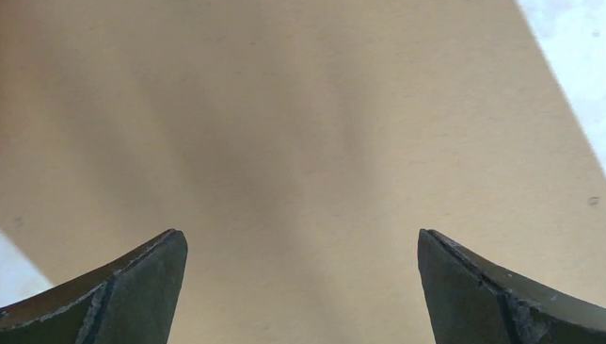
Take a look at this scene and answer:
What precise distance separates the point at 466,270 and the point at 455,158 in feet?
0.454

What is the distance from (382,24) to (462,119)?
6.8cm

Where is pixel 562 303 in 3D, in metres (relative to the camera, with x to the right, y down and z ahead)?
(0.052, 0.026, 0.081)

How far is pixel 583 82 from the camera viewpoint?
0.223 metres

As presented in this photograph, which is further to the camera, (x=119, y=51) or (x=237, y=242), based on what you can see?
(x=237, y=242)

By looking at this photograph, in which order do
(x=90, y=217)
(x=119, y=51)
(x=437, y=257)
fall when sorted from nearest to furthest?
(x=437, y=257) → (x=119, y=51) → (x=90, y=217)

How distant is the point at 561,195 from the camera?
0.779 ft

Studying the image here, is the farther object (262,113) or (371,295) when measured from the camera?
(371,295)

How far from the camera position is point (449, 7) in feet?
0.697

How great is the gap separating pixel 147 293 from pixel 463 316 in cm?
8.5

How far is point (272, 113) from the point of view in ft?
0.732

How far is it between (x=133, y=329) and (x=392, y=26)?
0.606ft

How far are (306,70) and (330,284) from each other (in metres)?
0.127

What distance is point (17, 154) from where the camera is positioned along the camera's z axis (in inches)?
8.88

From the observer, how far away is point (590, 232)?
0.798 feet

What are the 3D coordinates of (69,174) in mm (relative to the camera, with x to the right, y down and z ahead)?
(-133, 2, 229)

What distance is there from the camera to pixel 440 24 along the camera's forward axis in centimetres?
21.5

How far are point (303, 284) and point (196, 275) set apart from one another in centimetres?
6.5

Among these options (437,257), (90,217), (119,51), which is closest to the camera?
(437,257)

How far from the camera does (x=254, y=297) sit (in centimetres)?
24.8

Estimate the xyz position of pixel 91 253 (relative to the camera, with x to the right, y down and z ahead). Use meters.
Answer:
(-0.127, 0.049, 0.240)

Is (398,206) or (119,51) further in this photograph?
(398,206)

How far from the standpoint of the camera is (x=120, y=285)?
0.095 metres
